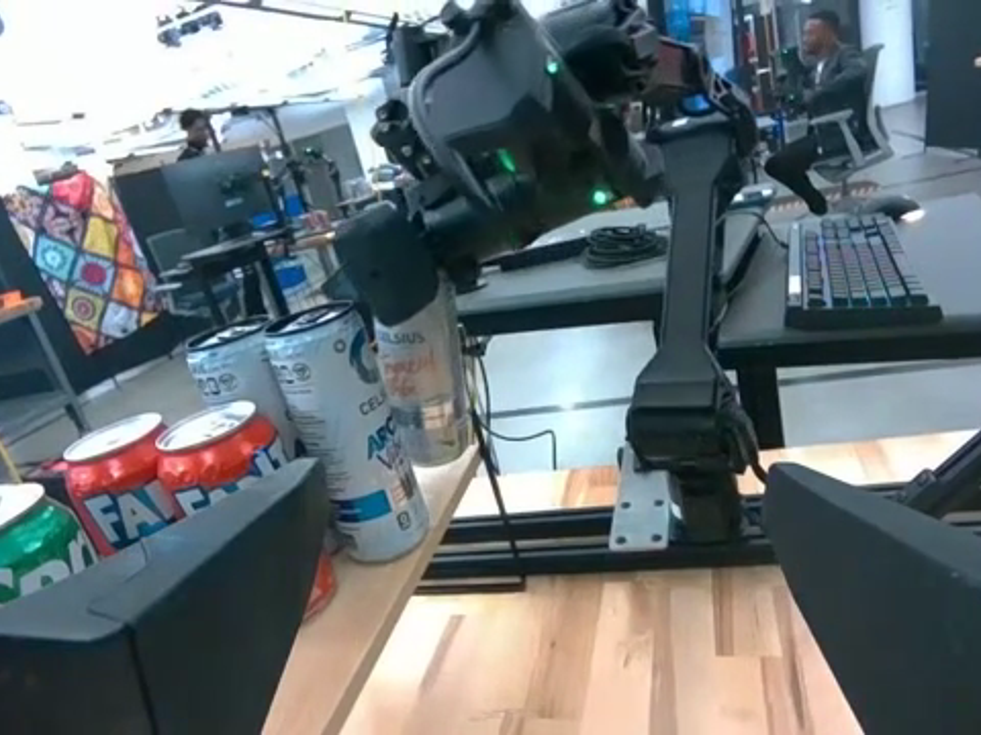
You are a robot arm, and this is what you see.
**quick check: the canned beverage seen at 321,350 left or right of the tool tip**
Left

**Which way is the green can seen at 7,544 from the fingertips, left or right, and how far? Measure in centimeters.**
23 centimeters left

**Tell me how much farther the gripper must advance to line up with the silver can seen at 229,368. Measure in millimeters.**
259 millimeters

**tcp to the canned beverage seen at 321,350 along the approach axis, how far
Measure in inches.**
10 inches

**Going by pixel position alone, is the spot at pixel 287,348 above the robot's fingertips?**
Yes

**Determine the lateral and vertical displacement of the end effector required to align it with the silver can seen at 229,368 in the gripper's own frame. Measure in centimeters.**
16 centimeters left, 7 centimeters down

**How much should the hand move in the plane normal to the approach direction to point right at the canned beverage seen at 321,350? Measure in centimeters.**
10 centimeters left, 6 centimeters down

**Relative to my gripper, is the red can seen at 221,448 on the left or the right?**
Left

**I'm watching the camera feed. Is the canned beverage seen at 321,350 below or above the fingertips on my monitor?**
Above

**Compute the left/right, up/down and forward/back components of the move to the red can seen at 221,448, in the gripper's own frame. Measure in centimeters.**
15 centimeters left, 10 centimeters down, 21 centimeters forward

